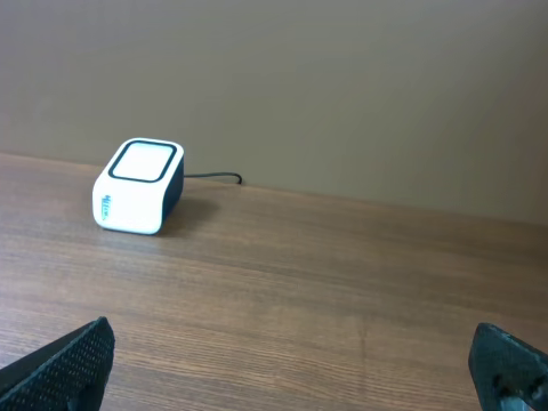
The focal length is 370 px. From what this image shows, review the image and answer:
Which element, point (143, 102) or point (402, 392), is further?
point (143, 102)

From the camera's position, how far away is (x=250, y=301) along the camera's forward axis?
0.382m

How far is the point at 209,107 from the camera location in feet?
1.927

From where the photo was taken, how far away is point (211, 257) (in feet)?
1.459

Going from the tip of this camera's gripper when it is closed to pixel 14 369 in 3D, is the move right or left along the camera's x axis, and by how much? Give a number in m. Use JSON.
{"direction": "left", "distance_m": 0.052}

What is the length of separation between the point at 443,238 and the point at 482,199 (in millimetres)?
126

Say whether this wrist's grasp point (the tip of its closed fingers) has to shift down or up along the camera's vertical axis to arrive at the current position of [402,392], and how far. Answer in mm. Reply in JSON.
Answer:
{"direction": "down", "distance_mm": 119}

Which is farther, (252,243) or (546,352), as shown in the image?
(252,243)

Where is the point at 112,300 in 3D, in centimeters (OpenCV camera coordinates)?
(-15.7, 9.3, 36.8)

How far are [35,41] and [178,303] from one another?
486 millimetres

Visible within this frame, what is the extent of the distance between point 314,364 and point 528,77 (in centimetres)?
49.3

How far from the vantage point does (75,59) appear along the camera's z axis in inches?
22.96

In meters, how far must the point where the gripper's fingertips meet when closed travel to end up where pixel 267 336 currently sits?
0.262

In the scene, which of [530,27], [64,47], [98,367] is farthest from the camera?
[64,47]

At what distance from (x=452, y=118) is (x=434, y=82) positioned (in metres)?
0.062

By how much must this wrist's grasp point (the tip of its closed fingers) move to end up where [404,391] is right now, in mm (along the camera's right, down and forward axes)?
(103, 118, 204)

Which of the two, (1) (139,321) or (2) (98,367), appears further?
(1) (139,321)

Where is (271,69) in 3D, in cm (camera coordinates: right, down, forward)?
(-0.3, -20.2, 54.8)

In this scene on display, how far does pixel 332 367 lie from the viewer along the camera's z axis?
12.40 inches

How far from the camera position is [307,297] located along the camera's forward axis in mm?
393

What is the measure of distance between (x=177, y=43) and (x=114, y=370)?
44.7 centimetres

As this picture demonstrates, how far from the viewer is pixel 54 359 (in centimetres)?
7.4

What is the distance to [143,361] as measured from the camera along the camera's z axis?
308 mm

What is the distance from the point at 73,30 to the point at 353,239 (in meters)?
0.515

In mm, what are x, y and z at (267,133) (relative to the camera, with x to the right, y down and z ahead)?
(-9, -115, 592)

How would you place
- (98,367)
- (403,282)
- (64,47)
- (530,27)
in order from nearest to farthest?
1. (98,367)
2. (403,282)
3. (530,27)
4. (64,47)

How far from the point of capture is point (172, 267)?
421 mm
